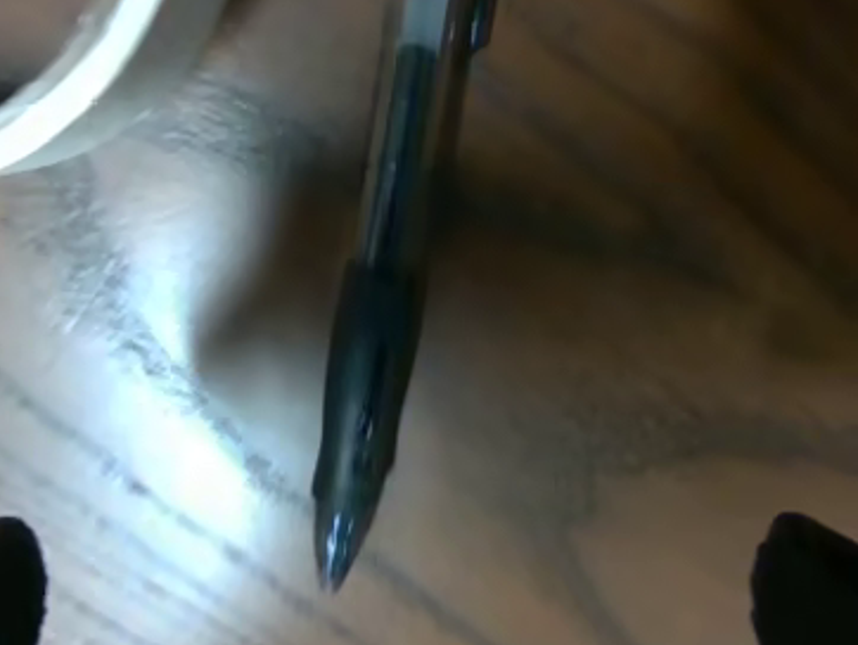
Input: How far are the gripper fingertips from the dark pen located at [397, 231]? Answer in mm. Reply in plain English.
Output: Close to 48 mm.
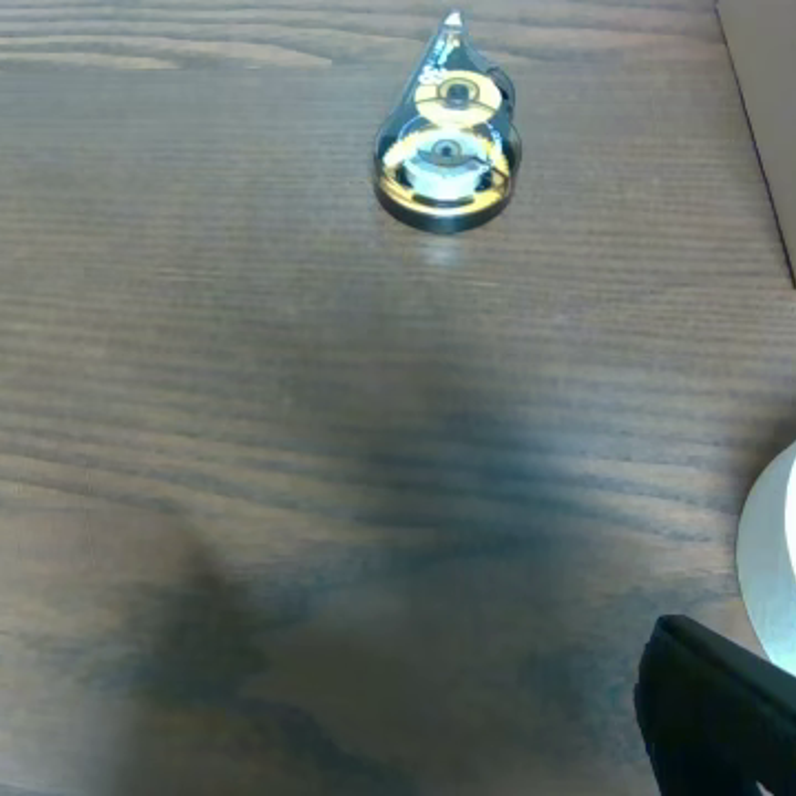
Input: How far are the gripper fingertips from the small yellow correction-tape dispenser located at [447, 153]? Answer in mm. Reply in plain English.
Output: Close to 178 mm.
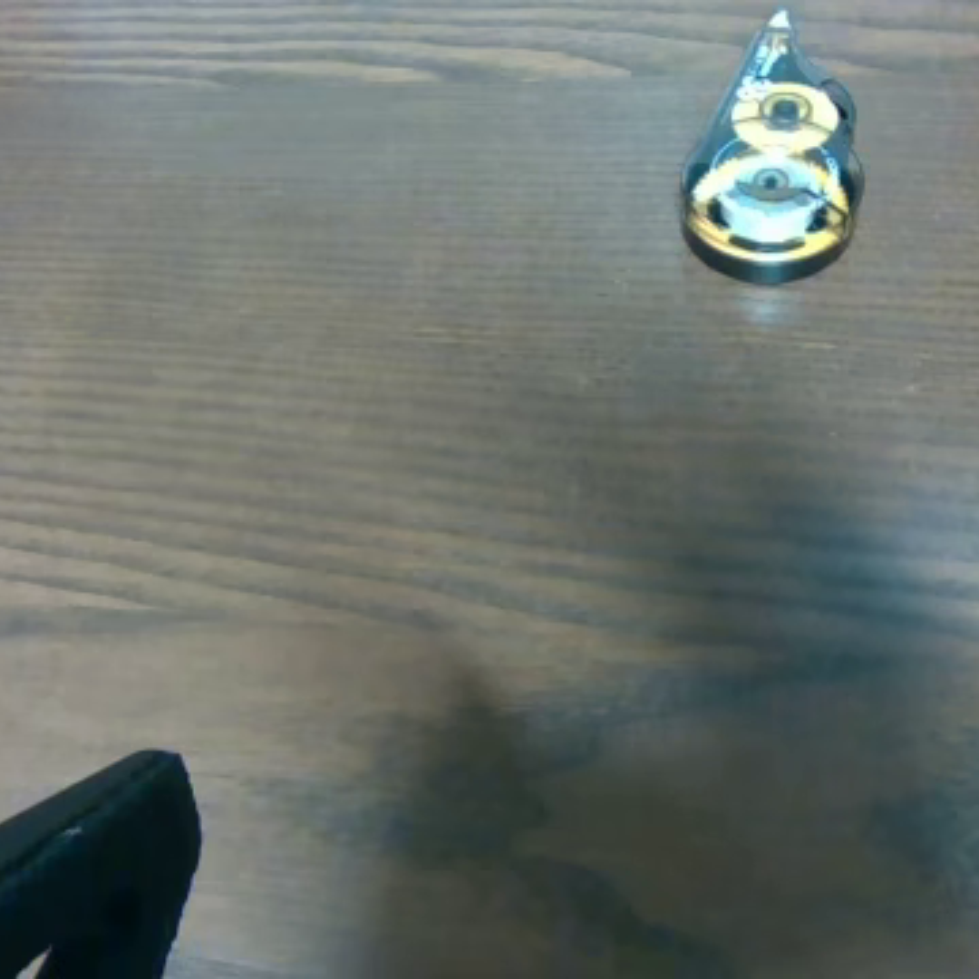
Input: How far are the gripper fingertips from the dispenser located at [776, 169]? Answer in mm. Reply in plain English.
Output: Close to 182 mm.
